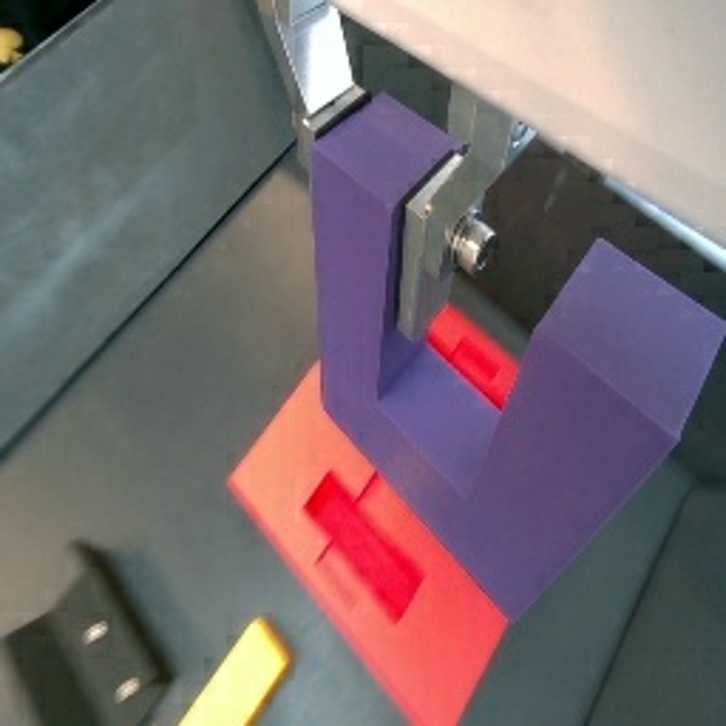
Input: What is the true 3D distance from the spot at pixel (x=270, y=270) to the spot at pixel (x=636, y=302)?
Output: Approximately 46.0 centimeters.
Input: Compare the spot at pixel (x=355, y=423) with the black fixture seen at (x=86, y=656): which one is closer to the camera?
Output: It's the spot at pixel (x=355, y=423).
Input: Tell me the distance between the camera and the red board seen at (x=287, y=440).
Output: 39.5 centimeters.
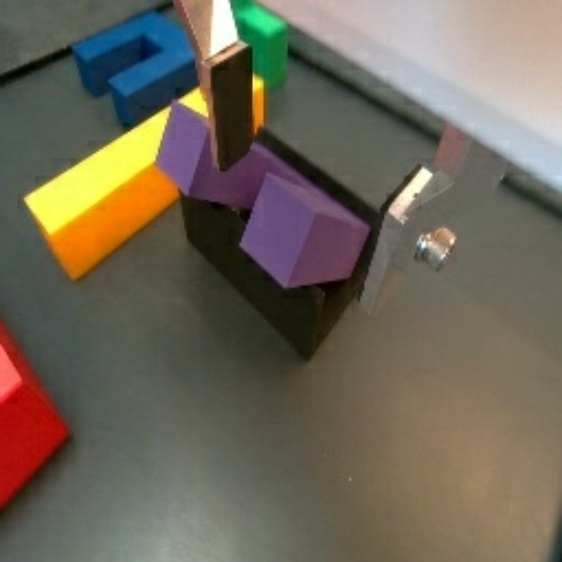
Input: What is the true 3D distance from the spot at pixel (x=435, y=343) to the small purple U-shaped plastic block seen at (x=282, y=216)?
Output: Approximately 13.9 centimeters.
Input: Compare the spot at pixel (x=358, y=97) with the small purple U-shaped plastic block seen at (x=282, y=216): which one is closer to the camera?
Output: It's the small purple U-shaped plastic block seen at (x=282, y=216).
Input: Tell me the distance between the camera and the spot at pixel (x=97, y=200).
Output: 23.1 centimeters.
